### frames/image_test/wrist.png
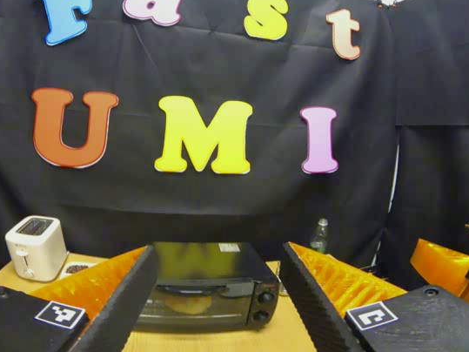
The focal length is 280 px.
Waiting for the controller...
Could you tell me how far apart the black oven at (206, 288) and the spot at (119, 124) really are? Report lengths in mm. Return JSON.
{"value_mm": 632}
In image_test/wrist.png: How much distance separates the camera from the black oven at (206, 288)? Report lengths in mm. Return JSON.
{"value_mm": 477}
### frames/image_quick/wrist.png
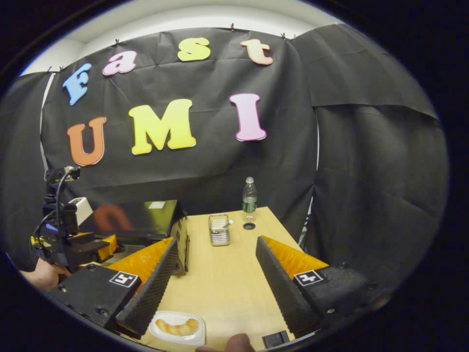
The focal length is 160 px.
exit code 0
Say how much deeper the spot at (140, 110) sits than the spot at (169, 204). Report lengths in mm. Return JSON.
{"value_mm": 170}
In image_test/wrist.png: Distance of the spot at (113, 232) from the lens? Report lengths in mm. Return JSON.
{"value_mm": 853}
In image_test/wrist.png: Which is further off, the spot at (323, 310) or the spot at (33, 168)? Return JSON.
{"value": "spot at (33, 168)"}
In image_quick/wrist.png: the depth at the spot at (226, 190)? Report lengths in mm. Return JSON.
{"value_mm": 836}
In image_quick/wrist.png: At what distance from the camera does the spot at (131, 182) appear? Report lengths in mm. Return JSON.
{"value_mm": 707}
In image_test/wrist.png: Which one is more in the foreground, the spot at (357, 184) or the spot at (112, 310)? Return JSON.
{"value": "spot at (112, 310)"}
